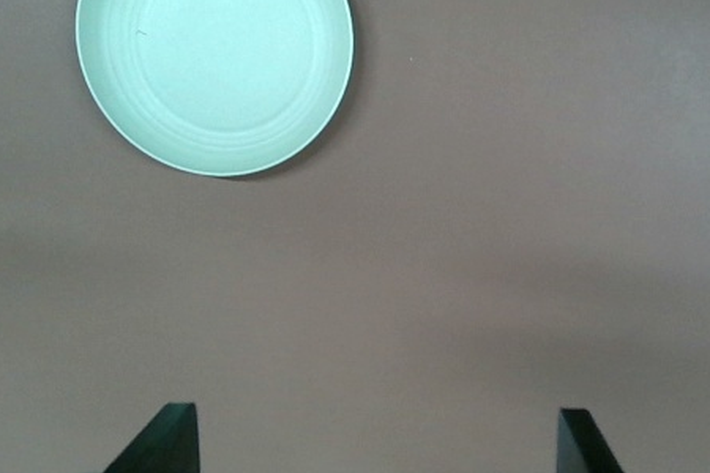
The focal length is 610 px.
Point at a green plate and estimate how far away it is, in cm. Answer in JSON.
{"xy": [215, 22], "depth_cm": 52.4}
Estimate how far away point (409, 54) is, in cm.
53.9
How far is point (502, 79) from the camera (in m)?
0.546
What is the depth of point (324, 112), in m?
0.529
